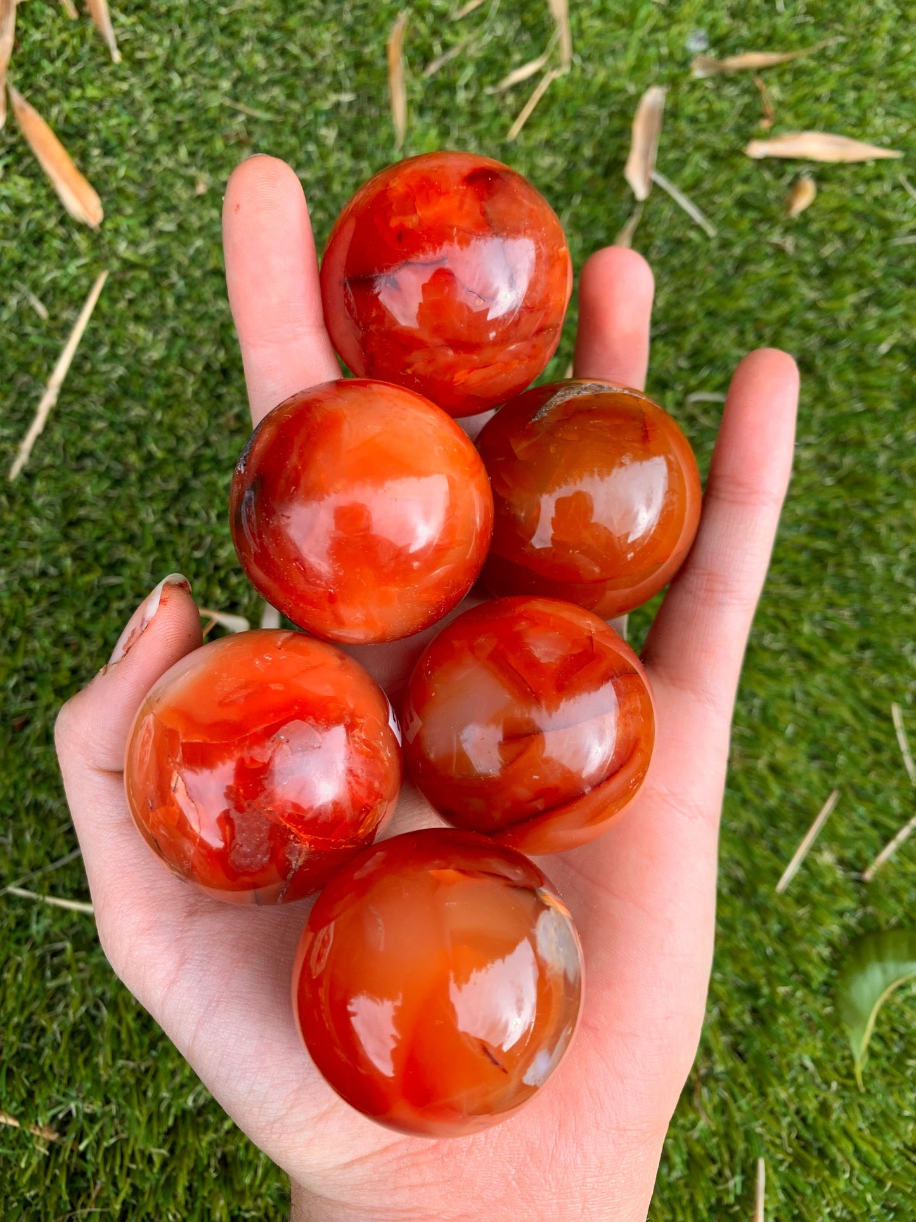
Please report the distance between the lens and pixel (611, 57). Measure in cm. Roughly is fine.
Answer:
Approximately 37 cm
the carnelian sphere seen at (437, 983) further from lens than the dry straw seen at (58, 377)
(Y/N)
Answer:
N
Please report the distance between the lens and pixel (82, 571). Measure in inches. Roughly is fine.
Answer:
Approximately 14 in
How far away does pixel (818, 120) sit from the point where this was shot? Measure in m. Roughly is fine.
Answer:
Approximately 0.38 m
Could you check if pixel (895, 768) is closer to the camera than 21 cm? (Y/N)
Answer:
N
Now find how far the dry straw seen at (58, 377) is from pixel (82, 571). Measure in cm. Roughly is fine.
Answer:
Approximately 4 cm
